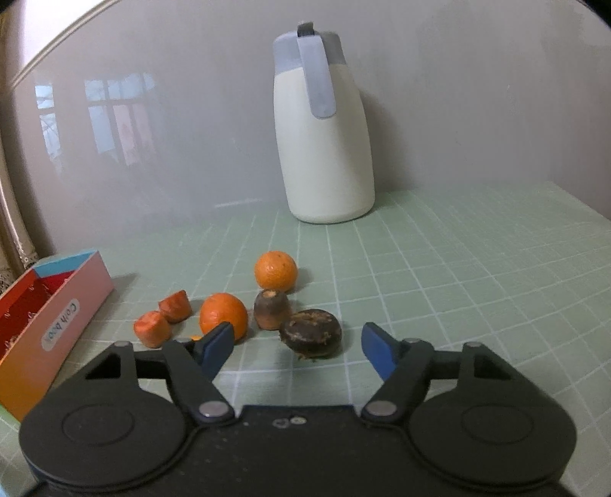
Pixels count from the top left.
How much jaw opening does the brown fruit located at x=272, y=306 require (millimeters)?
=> It measures about 28 millimeters.
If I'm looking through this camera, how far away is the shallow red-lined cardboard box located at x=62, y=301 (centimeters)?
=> Maybe 21 centimeters.
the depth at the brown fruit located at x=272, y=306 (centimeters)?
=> The brown fruit located at x=272, y=306 sits about 21 centimeters away.
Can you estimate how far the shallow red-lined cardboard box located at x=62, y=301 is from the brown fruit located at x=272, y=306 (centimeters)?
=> My estimate is 22 centimeters.
